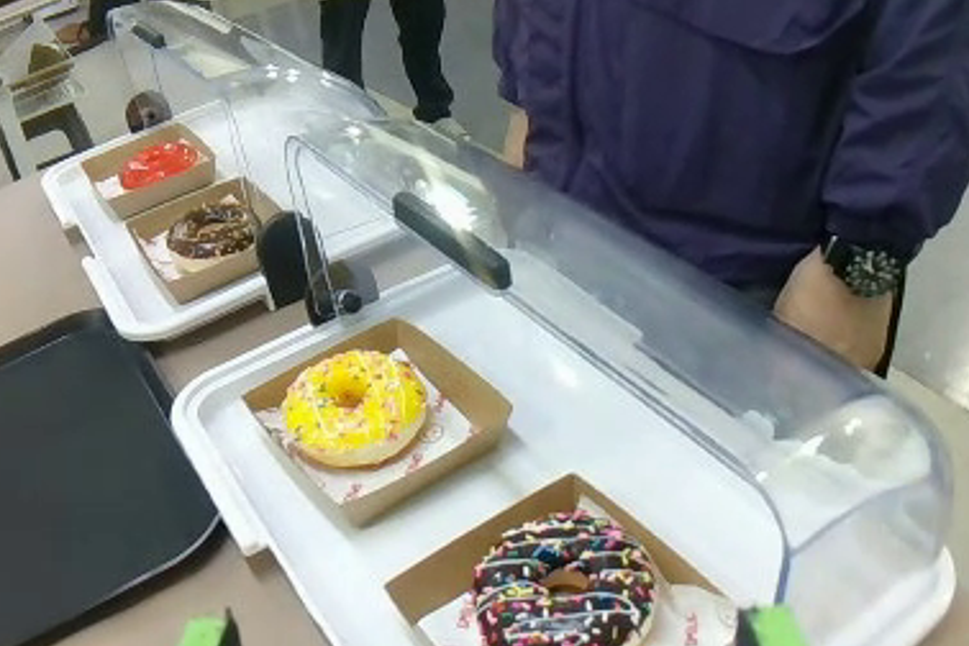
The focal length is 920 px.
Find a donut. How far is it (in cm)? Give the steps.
Position in the image: (572, 626)
Endpoints: (475, 610), (654, 580)
Size in pixels = √((654 - 475)² + (610 - 580)²) = 181 px
True size ≈ 9.0 cm
Distance = focal length × true size / size in pixels = 920 × 9.0 / 181 = 45.7 cm
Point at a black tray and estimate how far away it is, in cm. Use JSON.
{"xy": [32, 485], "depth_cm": 62.4}
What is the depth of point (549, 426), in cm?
59.7
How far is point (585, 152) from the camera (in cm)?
76.5
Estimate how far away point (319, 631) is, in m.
0.495
